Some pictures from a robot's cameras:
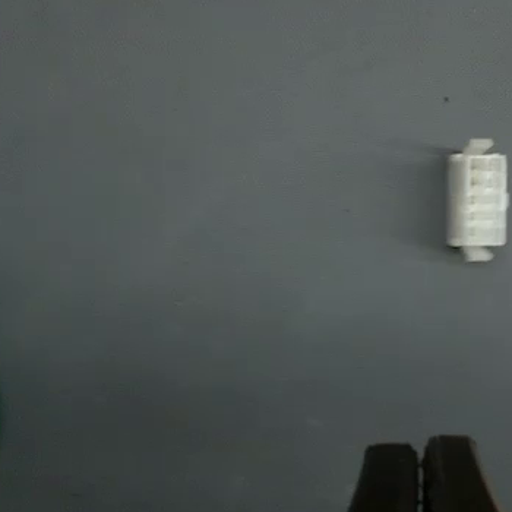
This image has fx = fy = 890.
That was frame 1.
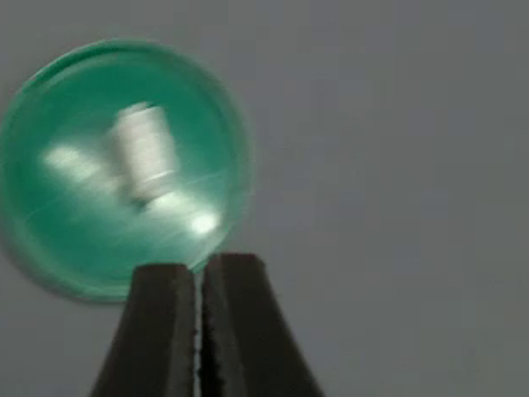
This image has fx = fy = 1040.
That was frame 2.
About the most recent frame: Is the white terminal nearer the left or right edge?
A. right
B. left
B
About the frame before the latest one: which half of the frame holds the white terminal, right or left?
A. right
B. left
A
